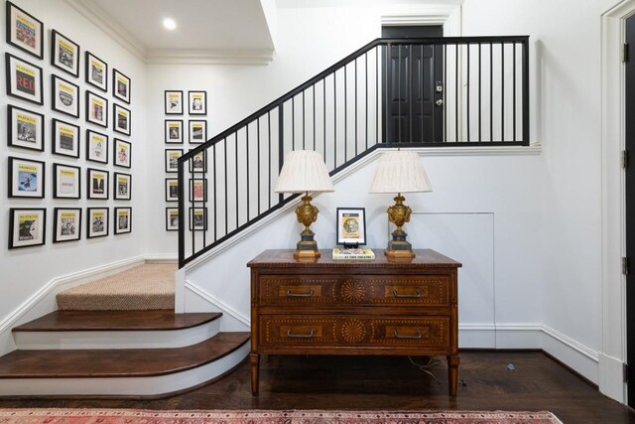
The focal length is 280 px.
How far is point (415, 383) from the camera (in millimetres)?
1905

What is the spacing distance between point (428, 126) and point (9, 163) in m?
3.97

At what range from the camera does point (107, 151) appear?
2.90 meters

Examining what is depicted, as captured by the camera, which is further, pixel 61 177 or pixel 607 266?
pixel 61 177

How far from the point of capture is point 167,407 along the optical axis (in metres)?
1.68

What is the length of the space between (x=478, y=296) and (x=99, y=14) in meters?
4.24

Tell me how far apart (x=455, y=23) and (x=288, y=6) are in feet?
6.86

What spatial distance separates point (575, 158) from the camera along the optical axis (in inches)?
78.1

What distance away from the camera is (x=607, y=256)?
5.76 feet

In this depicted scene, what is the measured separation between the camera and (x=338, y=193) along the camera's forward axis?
7.60 feet

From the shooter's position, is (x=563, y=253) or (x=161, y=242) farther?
(x=161, y=242)

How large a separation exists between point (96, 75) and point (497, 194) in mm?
3798

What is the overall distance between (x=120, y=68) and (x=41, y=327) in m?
2.58

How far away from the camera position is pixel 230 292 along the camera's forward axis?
7.72 ft

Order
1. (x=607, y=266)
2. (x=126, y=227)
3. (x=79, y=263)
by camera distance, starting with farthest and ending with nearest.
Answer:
(x=126, y=227) → (x=79, y=263) → (x=607, y=266)

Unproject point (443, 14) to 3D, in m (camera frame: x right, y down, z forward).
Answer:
(1.58, -2.49, 3.58)

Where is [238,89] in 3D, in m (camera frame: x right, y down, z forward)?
(-0.95, -1.47, 3.43)

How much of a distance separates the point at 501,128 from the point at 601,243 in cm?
130

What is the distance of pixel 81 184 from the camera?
2590 millimetres

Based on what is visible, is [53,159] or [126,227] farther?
[126,227]

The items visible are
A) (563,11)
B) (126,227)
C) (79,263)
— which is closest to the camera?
(563,11)

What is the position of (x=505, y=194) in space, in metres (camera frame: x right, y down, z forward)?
(1.51, -0.14, 2.29)

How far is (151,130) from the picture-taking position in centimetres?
345
